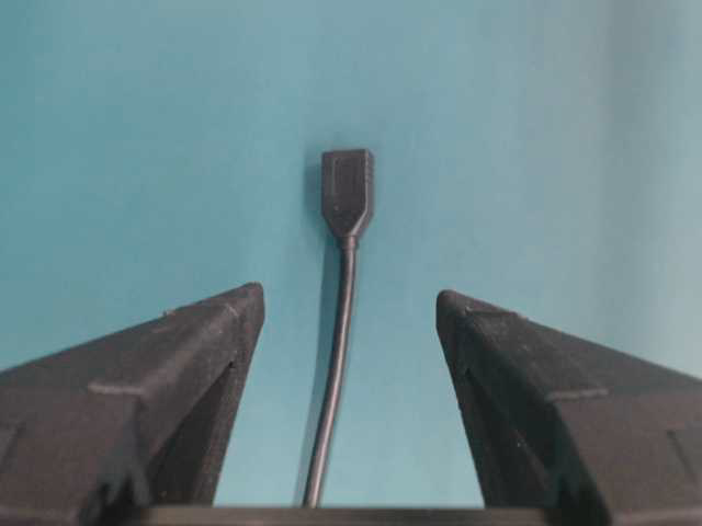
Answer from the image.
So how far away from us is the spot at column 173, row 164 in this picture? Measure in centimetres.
26.5 cm
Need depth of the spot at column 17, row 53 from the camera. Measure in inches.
10.6 in
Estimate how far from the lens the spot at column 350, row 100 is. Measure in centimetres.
26.8 cm
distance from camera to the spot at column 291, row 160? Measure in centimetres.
26.6 cm
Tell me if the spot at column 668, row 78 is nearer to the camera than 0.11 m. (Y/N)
N
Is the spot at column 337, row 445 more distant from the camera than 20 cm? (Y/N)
Y
